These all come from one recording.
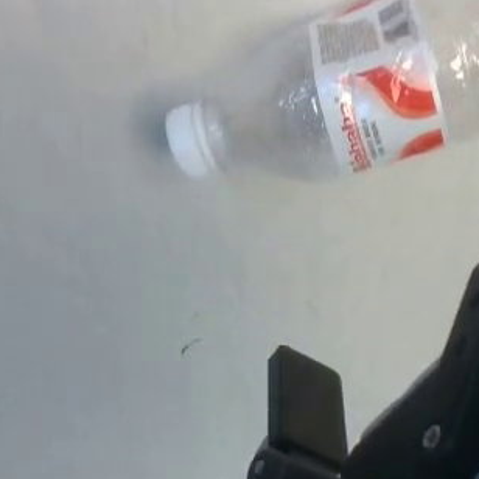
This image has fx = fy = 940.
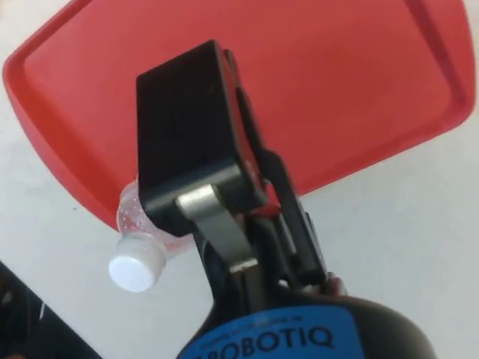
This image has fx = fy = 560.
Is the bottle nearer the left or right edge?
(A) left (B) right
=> A
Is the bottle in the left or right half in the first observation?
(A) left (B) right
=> B
